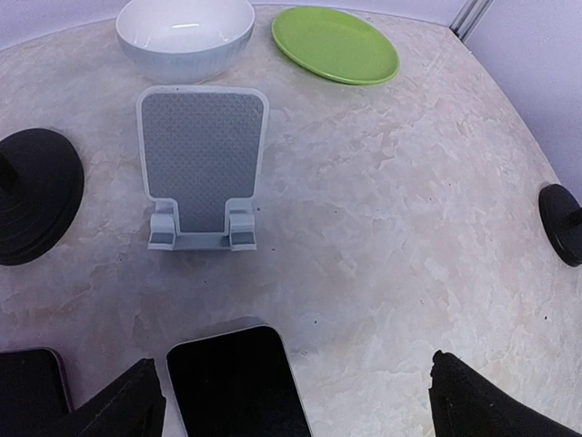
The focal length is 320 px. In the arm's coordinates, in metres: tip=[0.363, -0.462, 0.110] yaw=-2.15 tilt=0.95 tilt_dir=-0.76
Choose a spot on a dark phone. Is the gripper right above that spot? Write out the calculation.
Dark phone: pixel (233, 384)
Where the gripper would land: (259, 375)
Error right in the image ≈ -0.015 m
Error up in the image ≈ -0.006 m
Image right, in the arm's axes = (cos(yaw), sin(yaw)) = (cos(-2.15), sin(-2.15)) = (-0.547, -0.837)
Image up, in the arm's axes = (-sin(yaw), cos(yaw)) = (0.837, -0.547)
Move = error right × image right + error up × image up = -0.015 × (-0.547, -0.837) + (-0.006) × (0.837, -0.547) = (0.003, 0.016) m
Goal = tip + move = (0.363, -0.462) + (0.003, 0.016) = (0.366, -0.446) m
Distance to move = √(0.003² + 0.016²) = 0.016 m
Lined up (within 0.02 m)? 0.016 < 0.02, so yes
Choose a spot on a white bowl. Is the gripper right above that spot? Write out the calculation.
White bowl: pixel (180, 41)
Where the gripper would land: (259, 375)
Error right in the image ≈ -0.087 m
Error up in the image ≈ 0.268 m
Image right, in the arm's axes = (cos(yaw), sin(yaw)) = (cos(-2.15), sin(-2.15)) = (-0.547, -0.837)
Image up, in the arm's axes = (-sin(yaw), cos(yaw)) = (0.837, -0.547)
Move = error right × image right + error up × image up = -0.087 × (-0.547, -0.837) + 0.268 × (0.837, -0.547) = (0.272, -0.074) m
Goal = tip + move = (0.363, -0.462) + (0.272, -0.074) = (0.635, -0.536) m
Distance to move = √(0.272² + (-0.074)²) = 0.282 m
Lined up (within 0.02 m)? 0.282 ≥ 0.02, so no
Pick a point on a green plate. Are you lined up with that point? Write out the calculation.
Green plate: pixel (328, 41)
Where the gripper would land: (259, 375)
Error right in the image ≈ 0.068 m
Error up in the image ≈ 0.335 m
Image right, in the arm's axes = (cos(yaw), sin(yaw)) = (cos(-2.15), sin(-2.15)) = (-0.547, -0.837)
Image up, in the arm's axes = (-sin(yaw), cos(yaw)) = (0.837, -0.547)
Move = error right × image right + error up × image up = 0.068 × (-0.547, -0.837) + 0.335 × (0.837, -0.547) = (0.243, -0.240) m
Goal = tip + move = (0.363, -0.462) + (0.243, -0.240) = (0.606, -0.702) m
Distance to move = √(0.243² + (-0.240)²) = 0.342 m
Lined up (within 0.02 m)? 0.342 ≥ 0.02, so no
